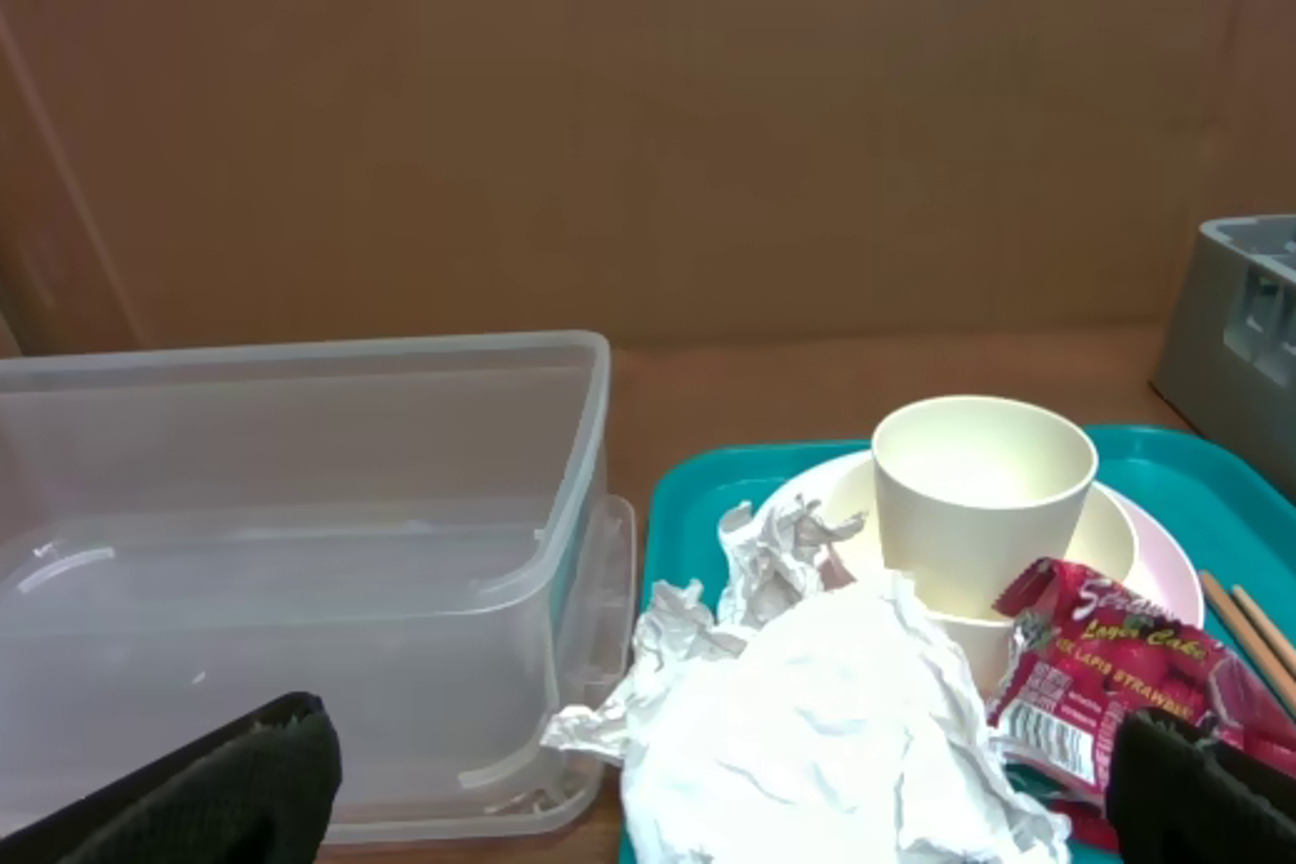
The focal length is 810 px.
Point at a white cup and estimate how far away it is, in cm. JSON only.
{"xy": [987, 460], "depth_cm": 30.6}
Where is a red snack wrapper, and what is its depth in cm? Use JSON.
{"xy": [1109, 660], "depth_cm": 25.8}
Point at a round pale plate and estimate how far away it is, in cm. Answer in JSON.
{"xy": [837, 483], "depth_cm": 40.5}
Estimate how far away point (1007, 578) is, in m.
0.269
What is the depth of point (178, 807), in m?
0.069
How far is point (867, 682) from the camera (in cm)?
26.1
